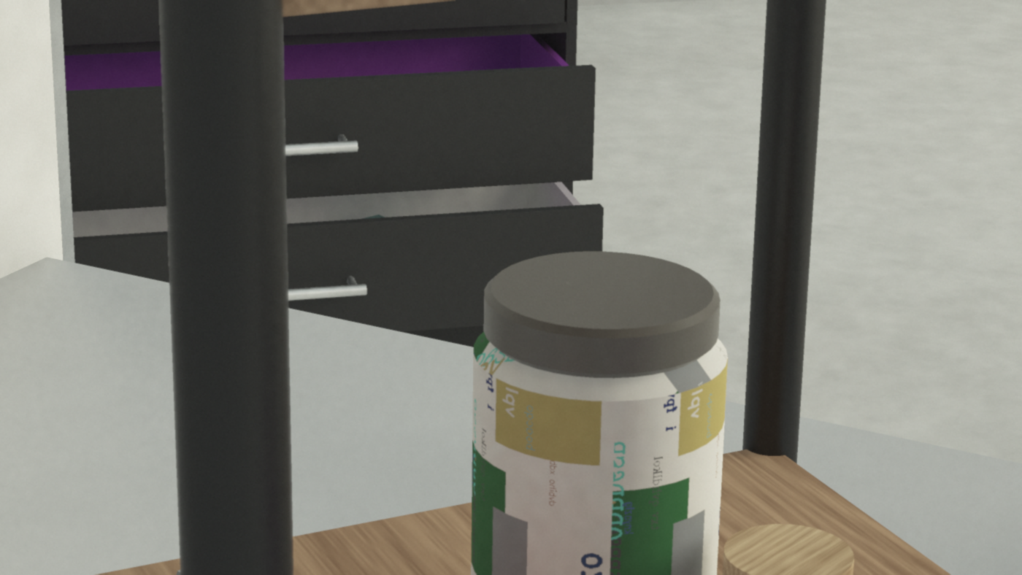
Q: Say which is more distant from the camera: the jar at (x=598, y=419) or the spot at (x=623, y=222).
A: The spot at (x=623, y=222).
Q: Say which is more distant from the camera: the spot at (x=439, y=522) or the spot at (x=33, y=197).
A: The spot at (x=33, y=197).
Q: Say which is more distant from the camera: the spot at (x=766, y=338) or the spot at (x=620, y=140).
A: The spot at (x=620, y=140).
